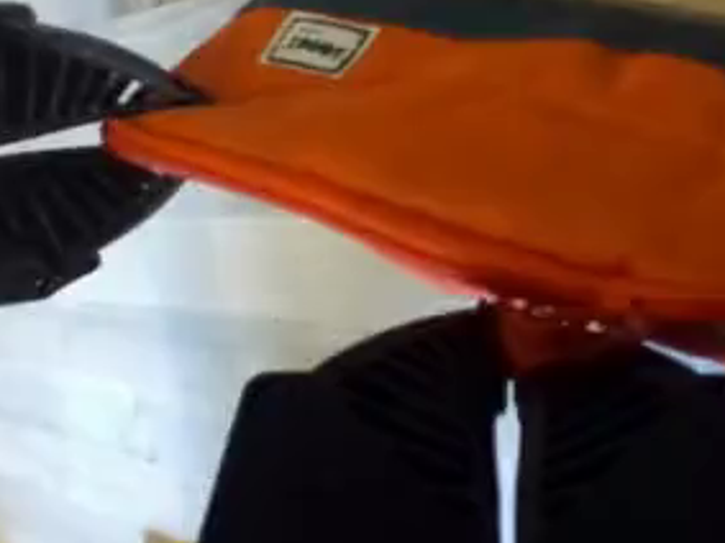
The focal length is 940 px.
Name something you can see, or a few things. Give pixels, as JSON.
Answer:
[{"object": "bag", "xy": [539, 162]}]

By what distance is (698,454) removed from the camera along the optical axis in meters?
0.13

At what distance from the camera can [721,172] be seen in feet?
0.63

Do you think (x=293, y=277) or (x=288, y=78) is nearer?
(x=288, y=78)

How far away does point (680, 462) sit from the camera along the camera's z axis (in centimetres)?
12.6

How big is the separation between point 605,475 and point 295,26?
205 mm

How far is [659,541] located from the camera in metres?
0.11

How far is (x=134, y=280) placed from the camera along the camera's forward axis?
1.615 feet

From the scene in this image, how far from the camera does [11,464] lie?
67.0 cm

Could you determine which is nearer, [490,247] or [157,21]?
[490,247]

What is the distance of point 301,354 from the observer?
16.30 inches

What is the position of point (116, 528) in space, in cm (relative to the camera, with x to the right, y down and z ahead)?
(-14.4, 15.3, 58.9)

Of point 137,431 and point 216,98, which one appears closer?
point 216,98

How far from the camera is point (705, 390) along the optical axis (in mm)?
139

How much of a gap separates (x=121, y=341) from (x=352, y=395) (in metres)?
0.39

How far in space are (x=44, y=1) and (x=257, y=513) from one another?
40.6cm

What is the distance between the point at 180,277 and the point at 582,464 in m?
0.35

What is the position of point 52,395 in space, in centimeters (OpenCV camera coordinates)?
(-18.3, 7.4, 59.7)
